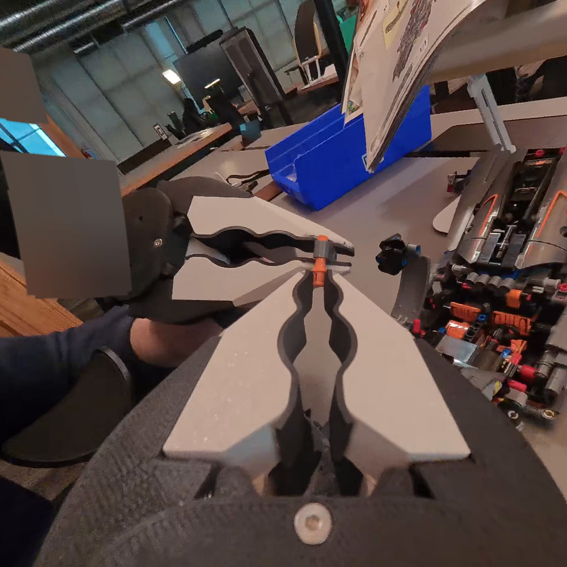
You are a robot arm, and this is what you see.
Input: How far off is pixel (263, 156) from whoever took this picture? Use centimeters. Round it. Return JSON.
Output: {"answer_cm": 108}
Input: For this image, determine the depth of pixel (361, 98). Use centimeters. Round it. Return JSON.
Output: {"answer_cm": 41}
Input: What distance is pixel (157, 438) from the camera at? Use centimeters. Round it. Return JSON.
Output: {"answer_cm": 7}
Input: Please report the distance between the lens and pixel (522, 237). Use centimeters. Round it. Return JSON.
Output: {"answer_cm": 20}
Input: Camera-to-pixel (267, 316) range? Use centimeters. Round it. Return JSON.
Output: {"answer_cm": 10}
